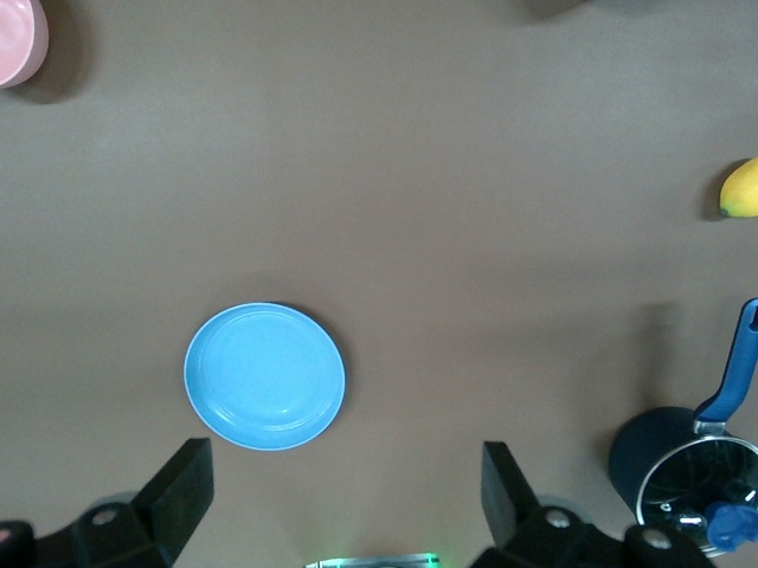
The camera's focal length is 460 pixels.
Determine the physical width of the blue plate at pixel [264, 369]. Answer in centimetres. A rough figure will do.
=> Somewhere near 20 cm.
